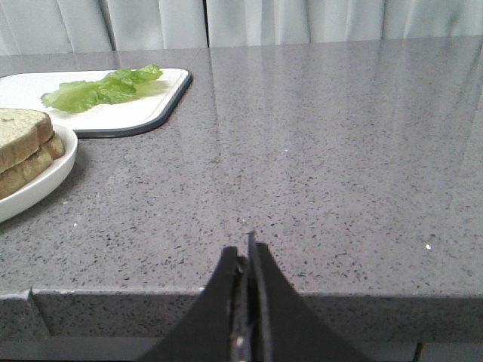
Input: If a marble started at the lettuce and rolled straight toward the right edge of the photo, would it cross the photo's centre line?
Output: Yes.
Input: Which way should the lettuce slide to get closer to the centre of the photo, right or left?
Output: Right.
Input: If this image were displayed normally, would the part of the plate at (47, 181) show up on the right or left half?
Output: Left.
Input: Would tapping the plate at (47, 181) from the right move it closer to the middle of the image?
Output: No.
